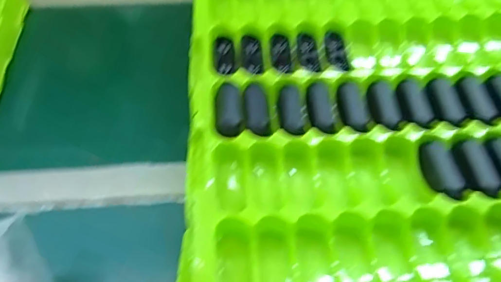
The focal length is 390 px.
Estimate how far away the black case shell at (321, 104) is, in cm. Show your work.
Endpoints: (314, 82), (325, 132)
Actual size ≈ 4.9 cm
Apparent size = √((325 - 314)² + (132 - 82)²) = 51 px
Distance from the camera = focal length · actual size / apparent size = 390 · 4.9 / 51 = 37.5 cm
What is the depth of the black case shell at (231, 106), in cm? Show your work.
Endpoints: (228, 83), (229, 137)
Actual size ≈ 5.1 cm
Apparent size = √((229 - 228)² + (137 - 83)²) = 54 px
Distance from the camera = focal length · actual size / apparent size = 390 · 5.1 / 54 = 36.8 cm
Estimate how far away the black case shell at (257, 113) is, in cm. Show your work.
Endpoints: (255, 83), (258, 135)
Actual size ≈ 4.9 cm
Apparent size = √((258 - 255)² + (135 - 83)²) = 52 px
Distance from the camera = focal length · actual size / apparent size = 390 · 4.9 / 52 = 36.8 cm
